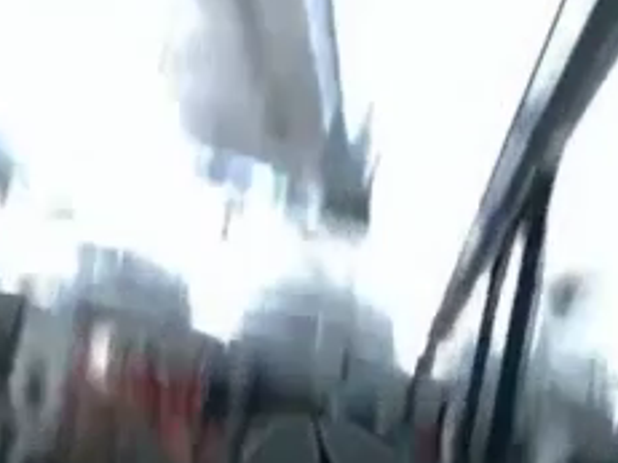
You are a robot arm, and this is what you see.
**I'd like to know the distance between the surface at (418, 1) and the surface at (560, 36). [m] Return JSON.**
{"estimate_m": 0.60}

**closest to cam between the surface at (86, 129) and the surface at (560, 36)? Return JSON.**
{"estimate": "surface at (560, 36)"}

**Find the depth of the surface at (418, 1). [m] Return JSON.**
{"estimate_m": 3.65}

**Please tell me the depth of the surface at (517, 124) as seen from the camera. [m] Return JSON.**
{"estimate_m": 3.60}

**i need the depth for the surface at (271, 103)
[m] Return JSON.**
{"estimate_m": 4.20}

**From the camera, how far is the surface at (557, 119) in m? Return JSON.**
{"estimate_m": 3.51}

